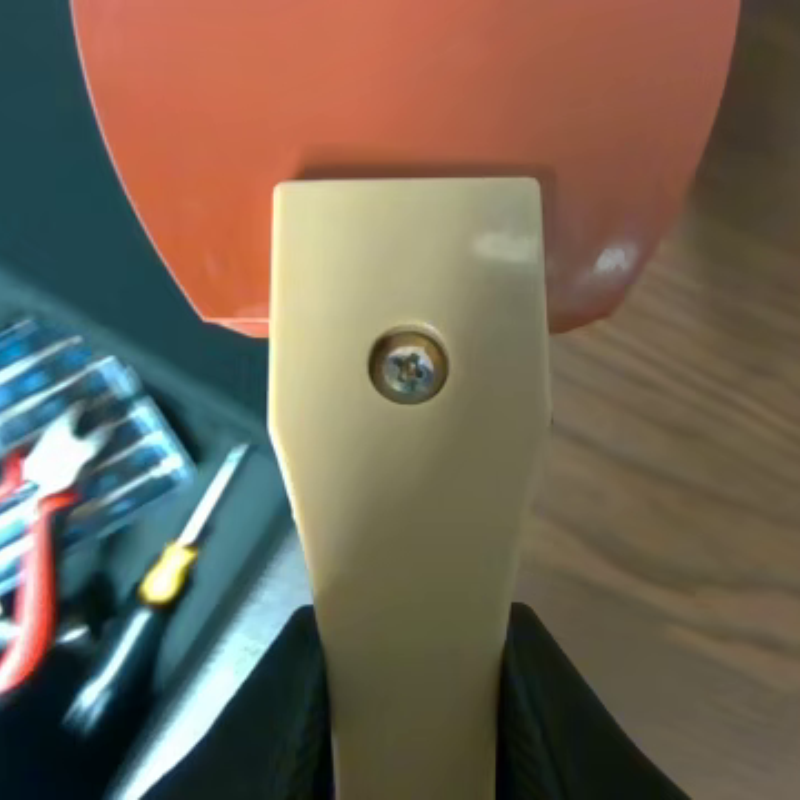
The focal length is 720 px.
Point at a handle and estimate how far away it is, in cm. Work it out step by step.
Location: (407, 256)
Endpoints: (290, 488), (530, 488)
Size in the image = 530 - 290 = 240 px
Physical size ≈ 2.6 cm
Distance from the camera = focal length × physical size / size in the image = 720 × 2.6 / 240 = 7.8 cm
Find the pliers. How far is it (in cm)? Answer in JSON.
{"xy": [38, 474], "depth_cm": 22.0}
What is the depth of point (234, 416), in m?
0.239
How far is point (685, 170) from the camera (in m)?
0.085
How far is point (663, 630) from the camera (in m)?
0.271
